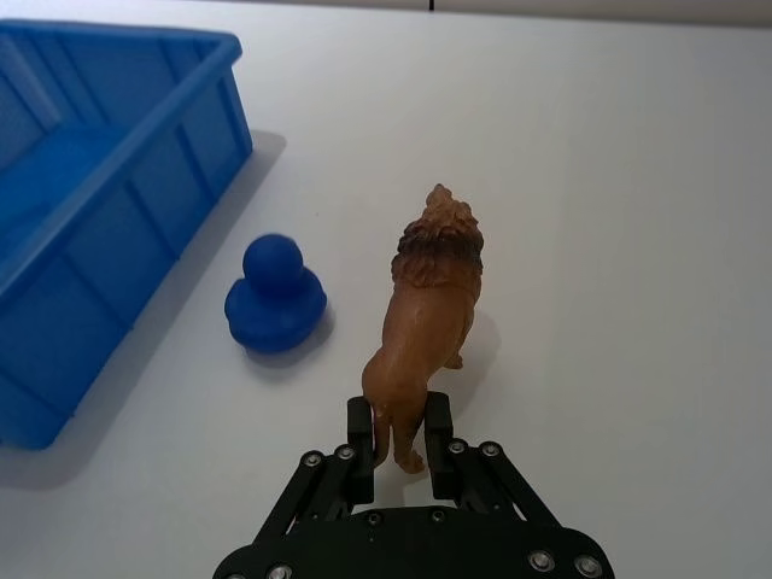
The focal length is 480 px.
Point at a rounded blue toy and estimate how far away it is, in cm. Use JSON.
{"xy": [274, 306], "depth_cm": 21.0}
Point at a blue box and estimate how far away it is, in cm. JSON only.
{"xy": [100, 186], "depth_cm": 19.5}
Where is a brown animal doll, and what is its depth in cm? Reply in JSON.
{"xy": [438, 264], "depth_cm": 16.8}
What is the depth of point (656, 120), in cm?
32.7
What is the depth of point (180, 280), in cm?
25.6
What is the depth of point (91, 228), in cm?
19.8
